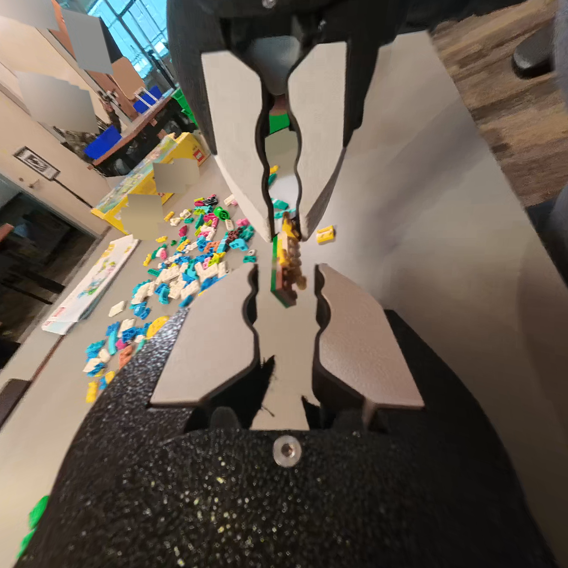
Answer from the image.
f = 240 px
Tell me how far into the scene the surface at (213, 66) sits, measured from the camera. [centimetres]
About 11.0 cm.
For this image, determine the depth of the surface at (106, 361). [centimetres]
Depth: 28.8 cm.
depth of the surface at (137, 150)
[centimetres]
The camera is 221.4 cm from the surface at (137, 150).
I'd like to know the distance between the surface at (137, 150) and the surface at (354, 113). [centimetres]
Approximately 274.9 cm.
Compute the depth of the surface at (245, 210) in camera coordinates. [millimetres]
It's roughly 140 mm from the lens.
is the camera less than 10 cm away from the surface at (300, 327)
no
